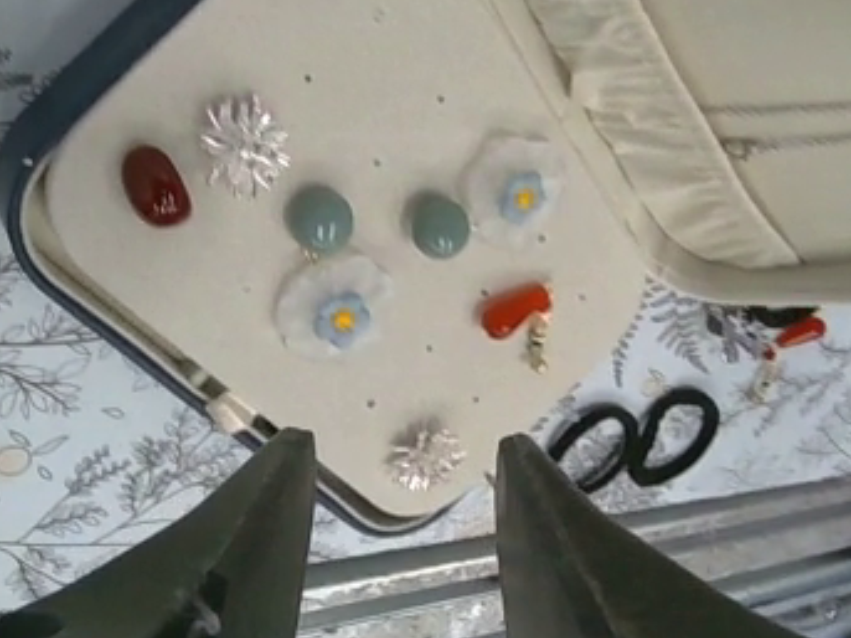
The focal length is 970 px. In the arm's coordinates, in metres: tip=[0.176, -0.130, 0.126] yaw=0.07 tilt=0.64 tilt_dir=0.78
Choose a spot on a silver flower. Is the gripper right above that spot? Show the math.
Silver flower: pixel (241, 145)
Spot straight below the gripper: (210, 259)
Gap right in the picture: about 0.009 m
Gap up in the picture: about 0.025 m
Picture right, in the arm's axes = (cos(yaw), sin(yaw)) = (cos(0.07), sin(0.07)) = (0.998, 0.070)
Picture up, in the arm's axes = (-sin(yaw), cos(yaw)) = (-0.070, 0.998)
Move = gap right * picture right + gap up * picture up = 0.009 * (0.998, 0.070) + 0.025 * (-0.070, 0.998) = (0.007, 0.026) m
Goal = tip + move = (0.176, -0.130) + (0.007, 0.026) = (0.183, -0.104) m
Length of the move = sqrt(0.007^2 + 0.026^2) = 0.027 m
Lined up (within 0.02 m)? 0.027 >= 0.02, so no
